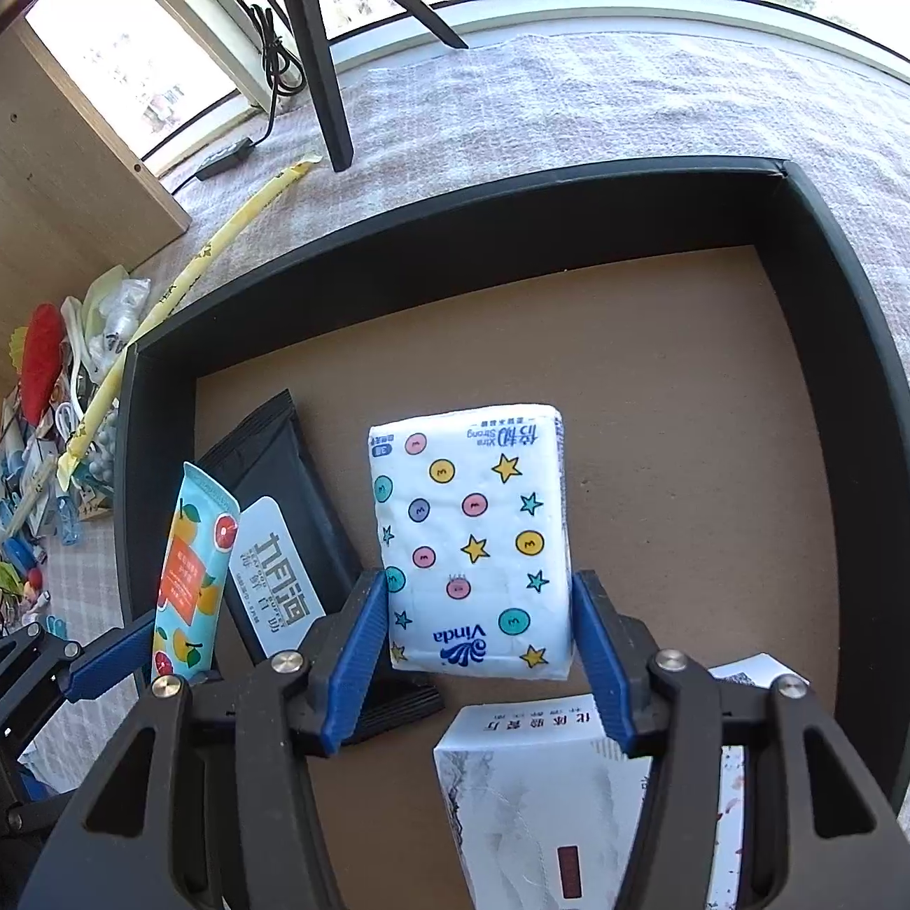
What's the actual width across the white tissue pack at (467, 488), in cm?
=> 4.8
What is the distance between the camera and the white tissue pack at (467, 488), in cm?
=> 10.6
